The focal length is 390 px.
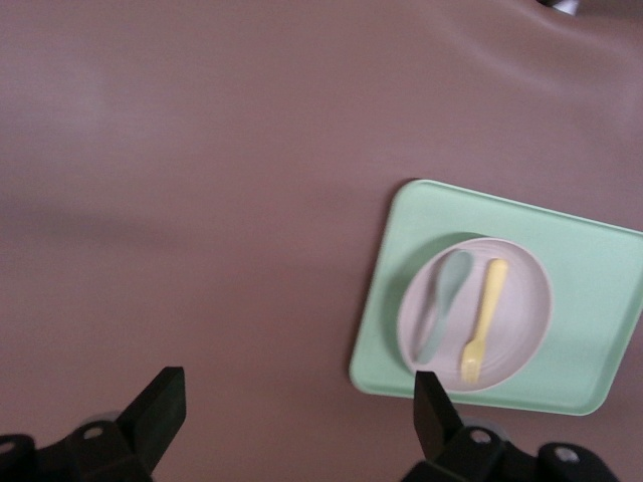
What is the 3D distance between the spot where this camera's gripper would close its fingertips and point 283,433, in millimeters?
362

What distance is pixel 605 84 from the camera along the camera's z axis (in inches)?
17.85

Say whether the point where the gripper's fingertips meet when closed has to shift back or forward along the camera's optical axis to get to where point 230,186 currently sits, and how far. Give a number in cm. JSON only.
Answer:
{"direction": "forward", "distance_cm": 24.4}

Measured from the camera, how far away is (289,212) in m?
0.424

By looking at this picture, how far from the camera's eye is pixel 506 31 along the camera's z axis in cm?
42.1

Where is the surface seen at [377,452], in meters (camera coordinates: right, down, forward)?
(0.069, 0.273, 0.510)

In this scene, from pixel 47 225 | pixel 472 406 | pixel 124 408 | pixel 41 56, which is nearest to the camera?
pixel 41 56

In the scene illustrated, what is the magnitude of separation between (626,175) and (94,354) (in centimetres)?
66.6

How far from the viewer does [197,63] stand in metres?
0.377

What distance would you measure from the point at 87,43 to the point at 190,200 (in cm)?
16.8

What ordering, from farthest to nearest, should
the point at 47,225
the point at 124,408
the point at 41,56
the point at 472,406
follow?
the point at 472,406
the point at 124,408
the point at 47,225
the point at 41,56

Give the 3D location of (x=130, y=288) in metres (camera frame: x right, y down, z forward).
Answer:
(-0.207, 0.046, 0.412)

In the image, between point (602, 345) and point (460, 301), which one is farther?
point (602, 345)

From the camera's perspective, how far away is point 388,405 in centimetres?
49.8

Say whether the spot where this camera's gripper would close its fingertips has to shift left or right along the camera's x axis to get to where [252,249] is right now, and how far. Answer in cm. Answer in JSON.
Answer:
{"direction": "left", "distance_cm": 6.8}

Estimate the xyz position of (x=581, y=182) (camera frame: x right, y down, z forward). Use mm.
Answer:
(316, -78, 476)

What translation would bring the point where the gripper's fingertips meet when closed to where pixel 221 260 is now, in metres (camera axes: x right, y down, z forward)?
(-0.102, -0.046, 0.259)

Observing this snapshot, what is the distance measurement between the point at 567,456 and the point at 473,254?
383 millimetres

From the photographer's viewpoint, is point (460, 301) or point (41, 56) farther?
point (460, 301)

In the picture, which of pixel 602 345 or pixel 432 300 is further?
pixel 602 345

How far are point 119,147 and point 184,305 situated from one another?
17.6cm

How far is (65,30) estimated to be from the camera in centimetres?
35.3

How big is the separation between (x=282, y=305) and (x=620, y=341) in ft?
1.550

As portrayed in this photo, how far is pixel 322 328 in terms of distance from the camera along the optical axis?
460 mm

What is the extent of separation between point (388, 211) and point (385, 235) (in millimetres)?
28

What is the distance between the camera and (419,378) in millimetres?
143

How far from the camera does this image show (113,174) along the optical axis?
386mm
